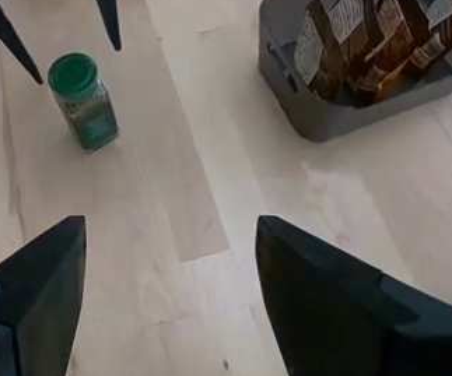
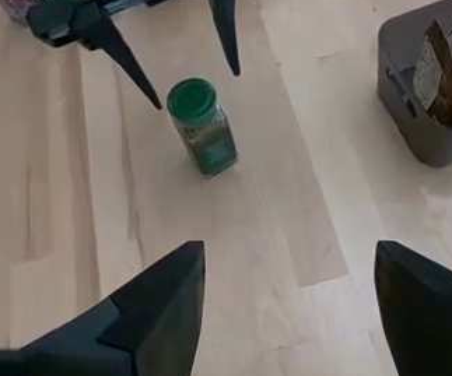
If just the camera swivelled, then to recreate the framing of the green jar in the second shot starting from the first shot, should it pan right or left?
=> Left
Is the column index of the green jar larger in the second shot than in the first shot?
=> Yes
